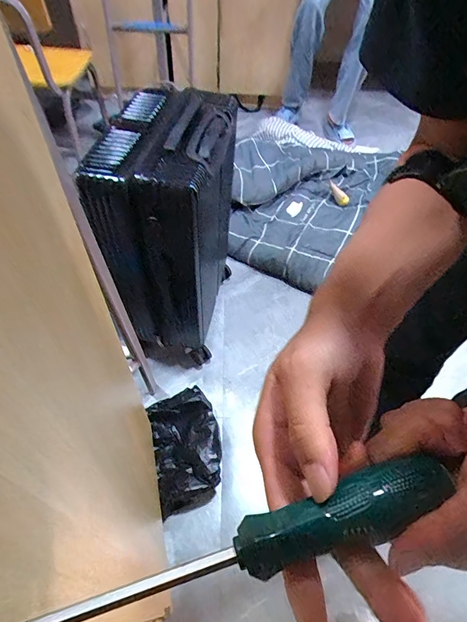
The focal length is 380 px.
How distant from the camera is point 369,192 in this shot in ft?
4.867

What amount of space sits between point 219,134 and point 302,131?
3.660ft

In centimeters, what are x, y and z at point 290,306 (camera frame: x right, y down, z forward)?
(19.0, -1.4, 128.5)

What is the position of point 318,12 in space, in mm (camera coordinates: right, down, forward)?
(330, -1165, 1497)

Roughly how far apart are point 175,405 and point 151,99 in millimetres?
741

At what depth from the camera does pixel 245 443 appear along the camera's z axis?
3.399 feet

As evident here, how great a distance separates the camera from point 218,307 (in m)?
1.292

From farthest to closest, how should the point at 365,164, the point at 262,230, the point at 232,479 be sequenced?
the point at 365,164 → the point at 262,230 → the point at 232,479

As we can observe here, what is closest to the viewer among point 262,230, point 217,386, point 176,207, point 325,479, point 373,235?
point 325,479

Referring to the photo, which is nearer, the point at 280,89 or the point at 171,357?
the point at 171,357

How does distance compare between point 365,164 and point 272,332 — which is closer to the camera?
point 272,332

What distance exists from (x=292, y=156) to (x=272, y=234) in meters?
0.349

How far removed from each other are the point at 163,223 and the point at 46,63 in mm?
957

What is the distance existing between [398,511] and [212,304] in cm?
112.8

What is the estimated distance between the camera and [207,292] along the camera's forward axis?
1.260 m

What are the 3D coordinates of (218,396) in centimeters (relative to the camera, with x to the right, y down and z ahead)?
(-4.4, 25.0, 111.9)

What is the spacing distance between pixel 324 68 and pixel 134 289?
150.2cm

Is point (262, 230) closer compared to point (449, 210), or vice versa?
point (449, 210)

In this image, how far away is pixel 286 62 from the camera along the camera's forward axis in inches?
74.07

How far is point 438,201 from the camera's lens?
0.996 ft

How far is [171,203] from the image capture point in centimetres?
80.4

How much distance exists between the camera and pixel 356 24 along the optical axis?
5.021 ft

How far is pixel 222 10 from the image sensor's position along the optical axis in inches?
62.73
